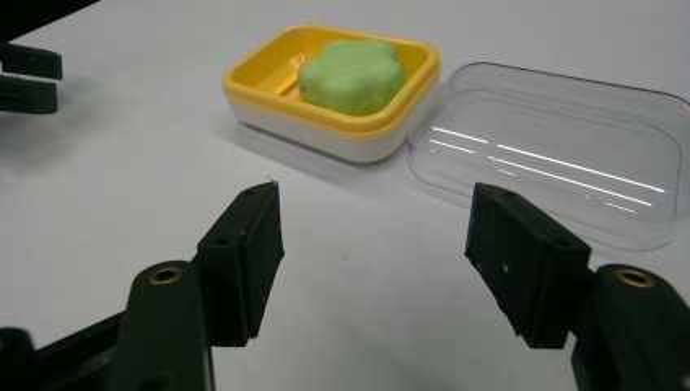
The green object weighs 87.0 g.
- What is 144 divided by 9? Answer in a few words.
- It is 16.
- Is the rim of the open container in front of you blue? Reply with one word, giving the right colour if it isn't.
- Yellow
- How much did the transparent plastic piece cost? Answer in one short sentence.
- I can't tell its price from the photo.
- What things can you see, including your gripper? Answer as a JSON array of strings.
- ["two-tone open container", "green rounded lobed object", "clear plastic lid or tray", "dark gripper fingers", "pale tabletop"]
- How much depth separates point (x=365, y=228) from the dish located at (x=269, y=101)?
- Relative to point (x=365, y=228), the dish located at (x=269, y=101) is further back by 2.8cm.
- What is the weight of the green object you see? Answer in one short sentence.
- The green object weighs 87.0 g.
